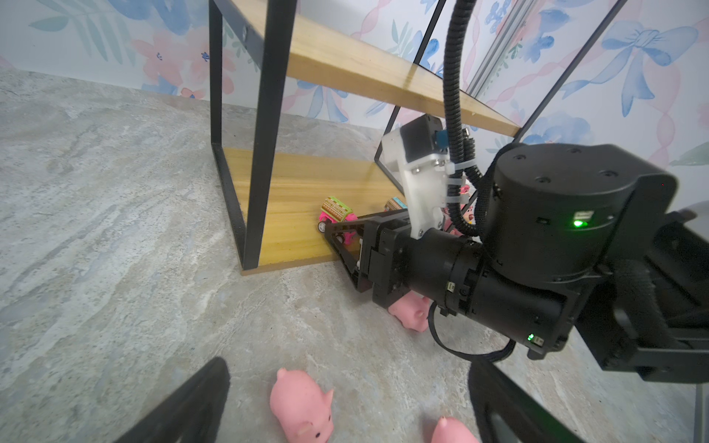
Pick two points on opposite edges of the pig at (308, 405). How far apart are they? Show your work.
Physical span: about 3.9 cm
Opposite edges: (270, 405), (331, 405)
Apparent span = 331 - 270 = 61 px
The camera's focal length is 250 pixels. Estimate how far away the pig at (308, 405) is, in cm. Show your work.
Depth = focal length * physical span / apparent span = 250 * 3.9 / 61 = 16.0 cm
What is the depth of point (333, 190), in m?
0.37
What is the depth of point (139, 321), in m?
0.18
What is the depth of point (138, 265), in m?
0.20
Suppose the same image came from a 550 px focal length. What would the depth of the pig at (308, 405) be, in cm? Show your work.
Depth = focal length * physical span / apparent span = 550 * 3.9 / 61 = 35.2 cm
